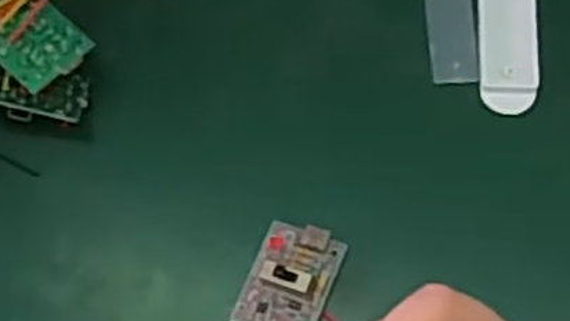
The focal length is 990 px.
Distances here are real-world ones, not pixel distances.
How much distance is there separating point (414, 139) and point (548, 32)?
6.1 centimetres

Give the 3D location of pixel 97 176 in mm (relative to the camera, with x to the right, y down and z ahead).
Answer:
(-61, 5, 333)

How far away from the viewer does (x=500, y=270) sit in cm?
32.5

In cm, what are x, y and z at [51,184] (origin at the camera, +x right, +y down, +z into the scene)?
(-7.6, 0.8, 33.2)

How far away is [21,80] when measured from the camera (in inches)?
12.52

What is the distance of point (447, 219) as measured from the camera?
0.330 metres

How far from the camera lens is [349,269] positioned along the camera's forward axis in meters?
0.325

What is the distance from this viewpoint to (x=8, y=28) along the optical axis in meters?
0.321

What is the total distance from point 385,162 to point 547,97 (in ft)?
0.196

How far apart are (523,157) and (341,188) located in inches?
2.48

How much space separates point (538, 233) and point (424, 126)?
0.053 m

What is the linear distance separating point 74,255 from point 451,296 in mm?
123

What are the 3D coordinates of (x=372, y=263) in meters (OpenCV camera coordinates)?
(0.029, 0.034, 0.325)

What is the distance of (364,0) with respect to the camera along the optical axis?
351 mm

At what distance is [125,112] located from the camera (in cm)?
33.8

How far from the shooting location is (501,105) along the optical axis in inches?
13.13

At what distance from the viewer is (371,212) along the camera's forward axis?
1.079 feet

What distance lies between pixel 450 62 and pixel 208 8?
87mm
